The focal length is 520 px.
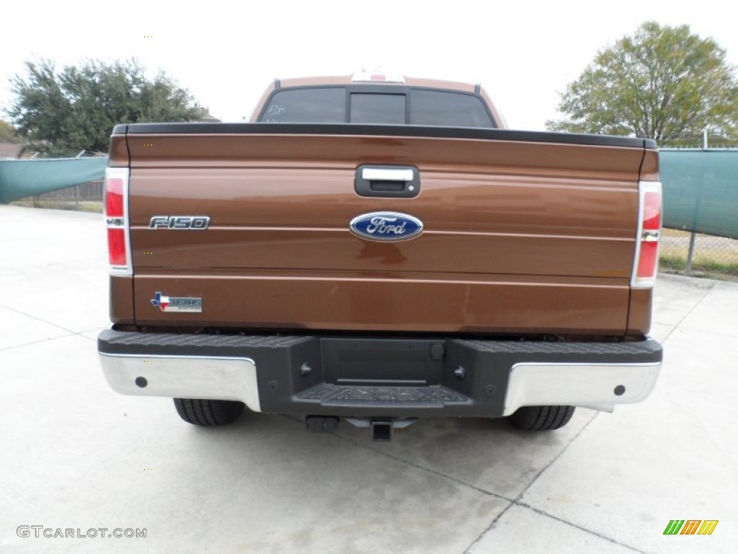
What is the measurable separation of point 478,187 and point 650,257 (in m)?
0.77

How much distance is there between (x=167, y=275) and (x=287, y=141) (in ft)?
2.42

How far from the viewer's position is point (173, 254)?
7.02 feet

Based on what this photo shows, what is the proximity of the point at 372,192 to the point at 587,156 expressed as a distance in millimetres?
887

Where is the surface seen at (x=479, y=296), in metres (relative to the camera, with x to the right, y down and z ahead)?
(0.46, 0.08, 2.18)

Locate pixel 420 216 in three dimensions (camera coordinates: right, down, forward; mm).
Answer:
(207, -245, 2107)

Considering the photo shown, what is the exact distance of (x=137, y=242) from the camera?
83.5 inches

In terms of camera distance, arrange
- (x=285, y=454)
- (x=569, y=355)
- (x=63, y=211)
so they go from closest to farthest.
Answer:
(x=569, y=355) < (x=285, y=454) < (x=63, y=211)

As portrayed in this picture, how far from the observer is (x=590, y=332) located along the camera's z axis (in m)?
2.23

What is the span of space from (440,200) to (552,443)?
1858 mm

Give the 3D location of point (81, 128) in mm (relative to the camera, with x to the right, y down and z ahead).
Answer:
(-15447, -7946, 28094)

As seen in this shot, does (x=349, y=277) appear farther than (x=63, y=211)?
No

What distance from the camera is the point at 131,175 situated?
6.91 feet

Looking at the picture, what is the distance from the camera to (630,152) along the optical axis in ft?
6.97

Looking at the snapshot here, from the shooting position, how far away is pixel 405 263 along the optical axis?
7.05 feet

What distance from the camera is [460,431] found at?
129 inches

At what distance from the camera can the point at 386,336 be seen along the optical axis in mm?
2264

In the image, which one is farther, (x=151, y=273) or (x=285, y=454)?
(x=285, y=454)

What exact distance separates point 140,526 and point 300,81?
336cm

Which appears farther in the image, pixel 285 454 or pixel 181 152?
pixel 285 454

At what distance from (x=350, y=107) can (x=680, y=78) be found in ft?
104

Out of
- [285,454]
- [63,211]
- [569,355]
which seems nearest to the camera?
[569,355]

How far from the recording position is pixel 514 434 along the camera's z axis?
3.23 m
